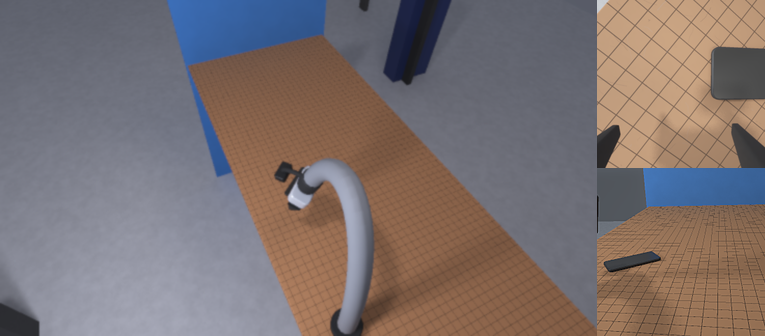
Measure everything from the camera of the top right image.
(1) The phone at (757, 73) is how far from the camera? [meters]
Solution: The depth is 0.227m.
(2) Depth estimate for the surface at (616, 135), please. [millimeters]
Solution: 115mm or so.
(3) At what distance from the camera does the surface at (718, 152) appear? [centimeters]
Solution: 23.1cm or so.
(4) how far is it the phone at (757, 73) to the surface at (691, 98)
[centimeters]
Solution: 9.5cm or so.
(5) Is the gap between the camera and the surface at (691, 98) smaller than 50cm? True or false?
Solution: True.
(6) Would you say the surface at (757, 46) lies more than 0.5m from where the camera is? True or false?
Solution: False.
